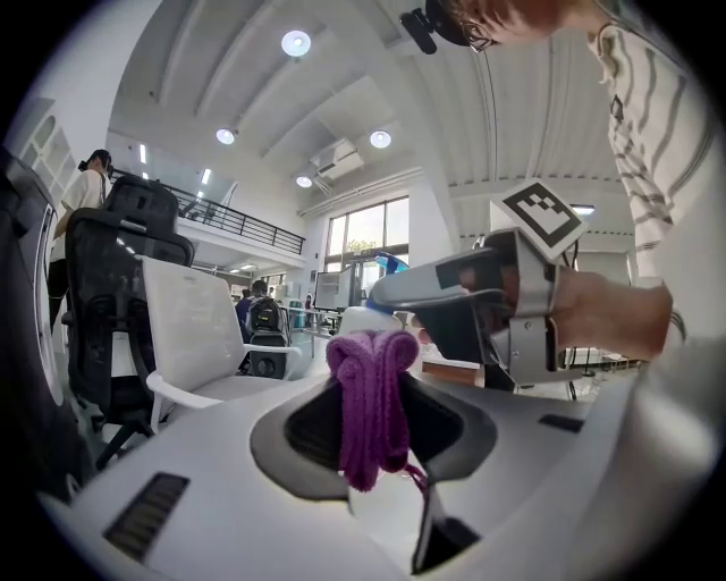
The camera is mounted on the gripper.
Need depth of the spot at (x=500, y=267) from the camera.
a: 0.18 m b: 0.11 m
b
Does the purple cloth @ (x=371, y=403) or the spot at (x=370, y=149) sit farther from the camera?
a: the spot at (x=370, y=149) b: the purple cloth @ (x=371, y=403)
a
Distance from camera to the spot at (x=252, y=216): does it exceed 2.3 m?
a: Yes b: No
a
